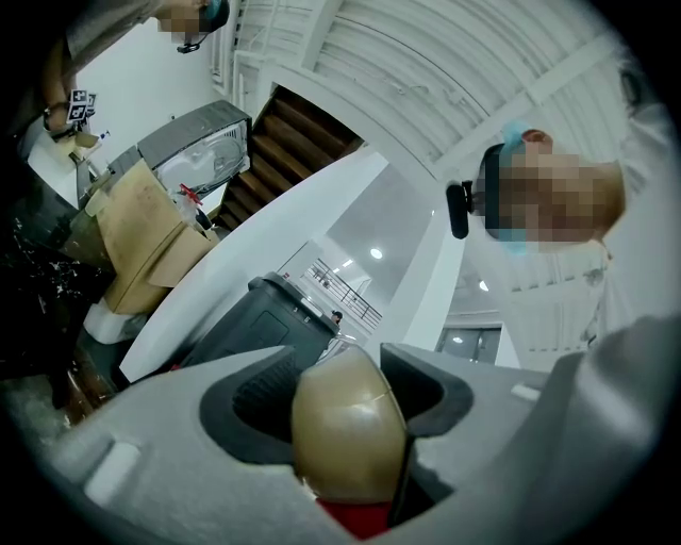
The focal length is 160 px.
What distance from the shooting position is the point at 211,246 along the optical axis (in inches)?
24.57

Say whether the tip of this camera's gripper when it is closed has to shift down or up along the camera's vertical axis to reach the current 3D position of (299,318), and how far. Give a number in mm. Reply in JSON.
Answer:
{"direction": "down", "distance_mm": 204}

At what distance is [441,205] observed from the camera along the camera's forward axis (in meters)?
1.269

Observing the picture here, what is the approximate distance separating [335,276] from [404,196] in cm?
340.6

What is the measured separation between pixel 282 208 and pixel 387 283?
5510 mm

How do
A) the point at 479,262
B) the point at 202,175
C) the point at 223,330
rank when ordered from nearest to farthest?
the point at 223,330 < the point at 202,175 < the point at 479,262

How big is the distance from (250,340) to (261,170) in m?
2.060

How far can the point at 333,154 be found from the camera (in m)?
1.570

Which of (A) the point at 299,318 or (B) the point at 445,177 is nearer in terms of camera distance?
(A) the point at 299,318

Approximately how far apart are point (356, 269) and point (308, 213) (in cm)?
478.3

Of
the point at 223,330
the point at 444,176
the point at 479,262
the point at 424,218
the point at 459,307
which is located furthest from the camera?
the point at 459,307

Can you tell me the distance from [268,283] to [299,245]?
4.157 ft

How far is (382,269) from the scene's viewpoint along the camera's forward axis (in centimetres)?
569.4

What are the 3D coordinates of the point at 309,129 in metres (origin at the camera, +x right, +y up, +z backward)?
(-0.340, 1.575, -1.455)

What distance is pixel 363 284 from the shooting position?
5749 millimetres

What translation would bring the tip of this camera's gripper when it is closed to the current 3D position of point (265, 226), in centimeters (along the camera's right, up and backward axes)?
(-36.7, 26.2, -61.8)

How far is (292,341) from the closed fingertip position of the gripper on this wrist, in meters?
0.757

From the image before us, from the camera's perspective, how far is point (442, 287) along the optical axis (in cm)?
76.9

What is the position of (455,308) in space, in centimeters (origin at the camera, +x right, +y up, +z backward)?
(436.0, -147.0, -515.1)

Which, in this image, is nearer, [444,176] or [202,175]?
[202,175]

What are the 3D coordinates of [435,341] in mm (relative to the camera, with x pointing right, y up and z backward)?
(461, -346, -663)

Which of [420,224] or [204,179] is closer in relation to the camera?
[204,179]

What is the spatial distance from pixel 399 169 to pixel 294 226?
1.060 meters

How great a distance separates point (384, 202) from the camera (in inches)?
166.89

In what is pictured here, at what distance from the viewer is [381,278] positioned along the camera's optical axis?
5800 mm

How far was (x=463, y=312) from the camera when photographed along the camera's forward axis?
5.043m

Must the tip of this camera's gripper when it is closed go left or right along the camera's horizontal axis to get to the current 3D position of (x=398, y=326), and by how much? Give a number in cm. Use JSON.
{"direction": "right", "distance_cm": 26.8}
